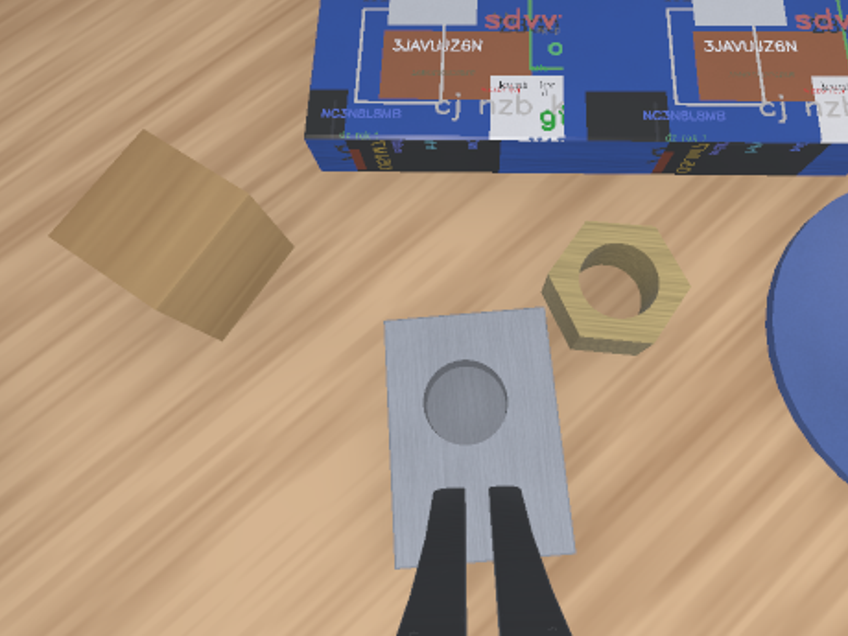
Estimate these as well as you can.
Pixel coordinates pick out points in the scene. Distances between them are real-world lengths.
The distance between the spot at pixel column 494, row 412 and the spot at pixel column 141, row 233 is 0.10 meters.
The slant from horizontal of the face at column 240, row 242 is 90°.
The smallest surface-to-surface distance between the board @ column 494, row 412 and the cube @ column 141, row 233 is 0.04 meters.
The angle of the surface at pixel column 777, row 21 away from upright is 90°.
